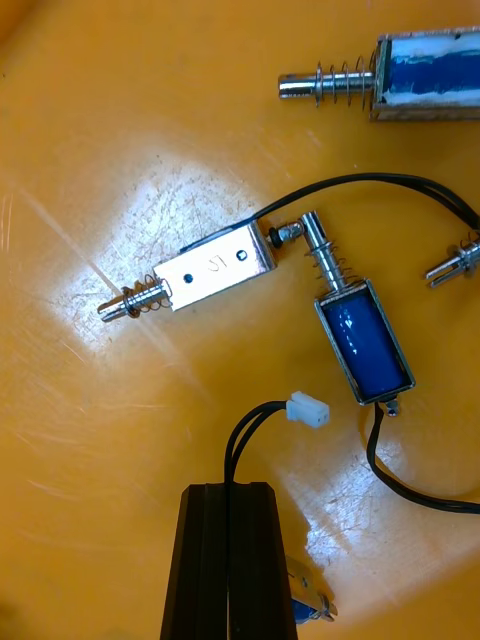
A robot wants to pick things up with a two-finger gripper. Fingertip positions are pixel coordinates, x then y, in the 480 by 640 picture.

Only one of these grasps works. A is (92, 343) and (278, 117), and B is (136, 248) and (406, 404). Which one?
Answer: B

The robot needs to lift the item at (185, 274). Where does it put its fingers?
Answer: [[163, 217], [401, 415]]

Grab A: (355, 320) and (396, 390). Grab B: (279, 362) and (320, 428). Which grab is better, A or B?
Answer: B

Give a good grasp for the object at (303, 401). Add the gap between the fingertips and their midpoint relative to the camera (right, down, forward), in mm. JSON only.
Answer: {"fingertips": [[265, 344], [324, 448]], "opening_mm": 38, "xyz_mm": [19, 26, 117]}

